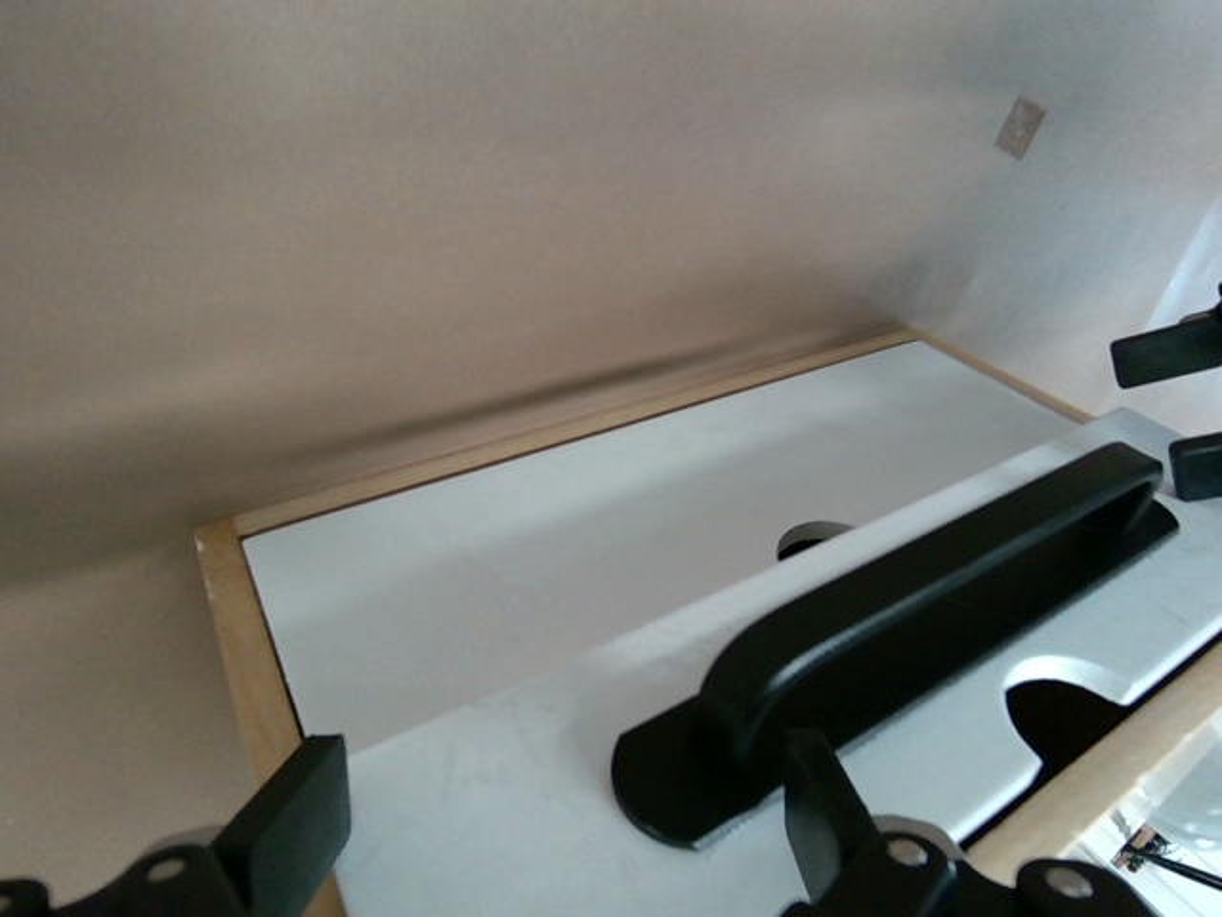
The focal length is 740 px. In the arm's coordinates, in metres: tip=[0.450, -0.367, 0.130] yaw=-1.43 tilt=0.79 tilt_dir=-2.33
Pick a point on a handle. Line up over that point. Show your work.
Handle: at (917, 621)
Going straight down, the gripper lands at: (373, 440)
Gap right in the picture ≈ 0.096 m
Gap up in the picture ≈ -0.006 m
Picture right, in the arm's axes = (cos(yaw), sin(yaw)) = (cos(-1.43), sin(-1.43)) = (0.140, -0.990)
Picture up, in the arm's axes = (-sin(yaw), cos(yaw)) = (0.990, 0.140)
Move = gap right * picture right + gap up * picture up = 0.096 * (0.140, -0.990) + (-0.006) * (0.990, 0.140) = (0.008, -0.096) m
New position = tip + move = (0.450, -0.367) + (0.008, -0.096) = (0.458, -0.463) m
Length of the move = sqrt(0.008^2 + (-0.096)^2) = 0.096 m
Lined up before moving (within 0.02 m)? 0.096 >= 0.02, so no
